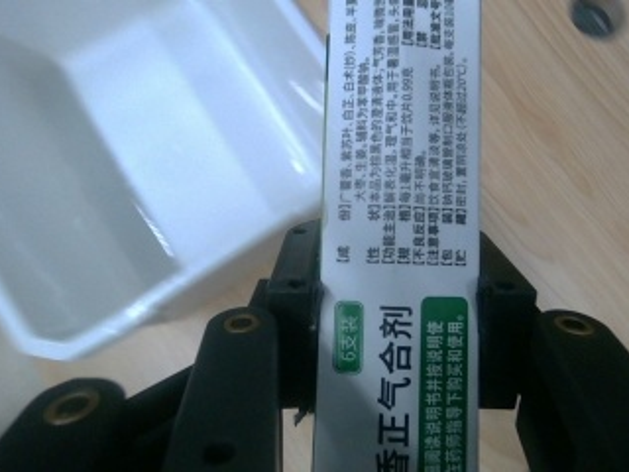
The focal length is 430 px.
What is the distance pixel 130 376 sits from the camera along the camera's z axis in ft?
0.987

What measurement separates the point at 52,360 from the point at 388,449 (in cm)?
33.3

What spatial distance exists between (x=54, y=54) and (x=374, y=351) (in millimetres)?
369

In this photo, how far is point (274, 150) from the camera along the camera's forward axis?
1.072ft

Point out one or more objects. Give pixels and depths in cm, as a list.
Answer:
- bin (103, 166): 32.4 cm
- box (400, 236): 8.1 cm

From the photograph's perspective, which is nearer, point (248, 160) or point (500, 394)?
point (500, 394)

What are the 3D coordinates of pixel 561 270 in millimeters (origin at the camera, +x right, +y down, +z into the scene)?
(186, 26, 310)

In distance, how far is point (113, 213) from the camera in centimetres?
31.6

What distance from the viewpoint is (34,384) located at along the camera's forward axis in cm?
33.9

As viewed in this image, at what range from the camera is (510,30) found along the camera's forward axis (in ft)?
1.120

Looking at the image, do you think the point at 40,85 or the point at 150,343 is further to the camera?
the point at 40,85

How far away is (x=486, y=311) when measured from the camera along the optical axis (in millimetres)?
77

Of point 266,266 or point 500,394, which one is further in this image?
point 266,266

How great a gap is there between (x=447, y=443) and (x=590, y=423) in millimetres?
29

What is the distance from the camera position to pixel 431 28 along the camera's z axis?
84 mm

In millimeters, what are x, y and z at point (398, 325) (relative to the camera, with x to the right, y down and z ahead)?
(16, 17, 79)

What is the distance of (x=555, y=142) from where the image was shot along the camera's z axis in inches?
12.83
